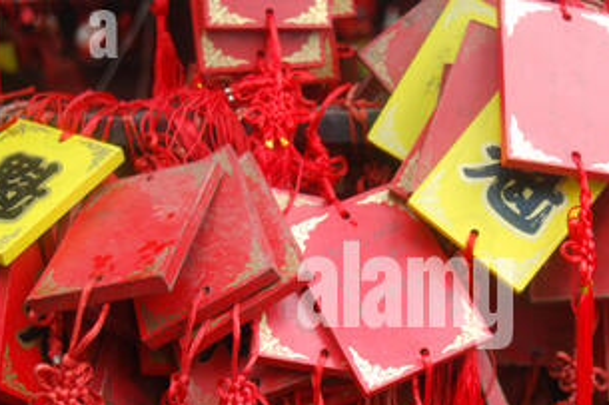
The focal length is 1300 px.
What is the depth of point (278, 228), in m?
0.772
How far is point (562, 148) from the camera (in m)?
0.773
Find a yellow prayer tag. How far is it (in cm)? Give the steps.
Location: (498, 202)
Endpoints: (446, 154), (550, 254)
Apparent size = sqrt((550 - 446)^2 + (254 - 154)^2) = 144 px
Actual size ≈ 8.6 cm
Depth = focal length * actual size / apparent size = 1300 * 8.6 / 144 = 77.6 cm
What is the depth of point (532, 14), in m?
0.813
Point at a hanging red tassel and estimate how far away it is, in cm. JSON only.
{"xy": [586, 314], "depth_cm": 77.0}
